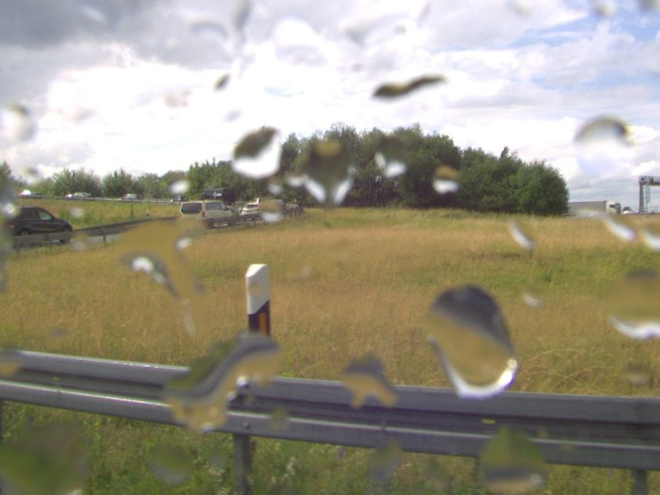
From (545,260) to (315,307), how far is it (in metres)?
16.6

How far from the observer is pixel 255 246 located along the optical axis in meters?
30.7

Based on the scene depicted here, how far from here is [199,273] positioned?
71.4 feet

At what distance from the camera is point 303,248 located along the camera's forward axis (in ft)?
96.6

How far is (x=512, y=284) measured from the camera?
21.1 metres

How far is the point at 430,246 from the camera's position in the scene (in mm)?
30310

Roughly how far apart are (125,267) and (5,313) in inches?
427

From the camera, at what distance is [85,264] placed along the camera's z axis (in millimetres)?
21626

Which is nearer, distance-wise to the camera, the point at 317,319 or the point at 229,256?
the point at 317,319

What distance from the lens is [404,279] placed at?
2301cm

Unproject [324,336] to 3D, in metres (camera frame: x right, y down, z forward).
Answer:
(-0.08, 1.29, 9.99)

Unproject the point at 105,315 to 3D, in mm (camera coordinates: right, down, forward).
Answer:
(-4151, 1199, 12284)

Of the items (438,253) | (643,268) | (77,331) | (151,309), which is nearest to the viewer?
(77,331)

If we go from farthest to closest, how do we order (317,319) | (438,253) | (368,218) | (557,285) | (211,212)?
(368,218) → (211,212) → (438,253) → (557,285) → (317,319)

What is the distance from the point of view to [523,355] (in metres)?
9.00

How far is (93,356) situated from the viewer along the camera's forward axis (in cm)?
807

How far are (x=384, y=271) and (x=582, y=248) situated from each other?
33.7ft

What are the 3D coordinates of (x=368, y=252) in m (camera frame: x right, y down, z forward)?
(1.65, 0.22, 27.97)

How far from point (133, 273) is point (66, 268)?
2118 mm

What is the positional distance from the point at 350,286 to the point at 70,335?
38.9 ft

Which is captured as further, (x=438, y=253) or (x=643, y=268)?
(x=438, y=253)

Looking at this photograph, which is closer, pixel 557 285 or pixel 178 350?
pixel 178 350

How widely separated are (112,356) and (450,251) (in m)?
22.3
